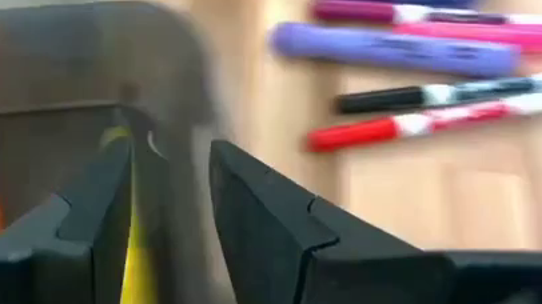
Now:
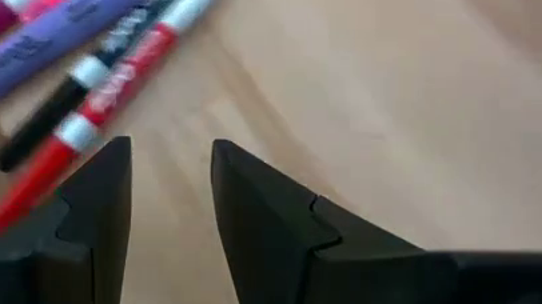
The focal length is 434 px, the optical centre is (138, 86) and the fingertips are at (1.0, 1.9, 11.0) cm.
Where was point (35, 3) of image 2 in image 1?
[419, 25]
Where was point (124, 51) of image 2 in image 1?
[474, 98]
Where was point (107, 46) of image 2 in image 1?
[462, 87]
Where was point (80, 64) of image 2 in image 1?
[436, 85]
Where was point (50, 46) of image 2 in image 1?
[417, 58]
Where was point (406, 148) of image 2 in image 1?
out of view
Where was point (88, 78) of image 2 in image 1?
[438, 98]
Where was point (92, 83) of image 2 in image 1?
[439, 103]
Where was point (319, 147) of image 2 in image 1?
out of view
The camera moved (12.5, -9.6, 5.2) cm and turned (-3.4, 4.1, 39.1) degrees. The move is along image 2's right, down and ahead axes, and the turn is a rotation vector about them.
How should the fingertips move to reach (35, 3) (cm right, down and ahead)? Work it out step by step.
Same point in image 1: (419, 25)
Lens distortion: small
Corrected for the turn = (419, 25) rotated by (3.4, -4.1, -39.1) degrees = (278, -149)
Disparity in x = 278 - 35 = 243 px
Pixels from centre = 278 - 138 = 140 px
Depth = (focal length · move right - pixels from centre · move ahead) / disparity = (434 · 12.5 - 140 · 5.2) / 243 = (5425 - 728) / 243 = 4697 / 243 = 19.3 cm
Right of the camera = (x - centre x) · depth / focal length = (35 - 138) · 19.3 / 434 = -4.6 cm
Down from the camera = (y - centre y) · depth / focal length = (3 - 86) · 19.3 / 434 = -3.7 cm
Offset = (right, down, depth) - fingertips = (-4.6, -3.7, 19.3) - (1.0, 1.9, 11.0) = (-5.6, -5.6, 8.3) cm
Between the fingers? no
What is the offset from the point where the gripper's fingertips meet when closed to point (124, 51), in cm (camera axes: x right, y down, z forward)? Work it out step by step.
Same point in image 1: (474, 98)
Lens distortion: small
Corrected for the turn = (474, 98) rotated by (3.4, -4.1, -39.1) degrees = (361, -123)
Disparity in x = 361 - 124 = 237 px
Pixels from centre = 361 - 138 = 223 px
Depth = (focal length · move right - pixels from centre · move ahead) / disparity = (434 · 12.5 - 223 · 5.2) / 237 = (5425 - 1159.6) / 237 = 4265.4 / 237 = 18.0 cm
Right of the camera = (x - centre x) · depth / focal length = (124 - 138) · 18.0 / 434 = -0.6 cm
Down from the camera = (y - centre y) · depth / focal length = (51 - 86) · 18.0 / 434 = -1.5 cm
Offset = (right, down, depth) - fingertips = (-0.6, -1.5, 18.0) - (1.0, 1.9, 11.0) = (-1.6, -3.4, 7.0) cm
Between the fingers? no
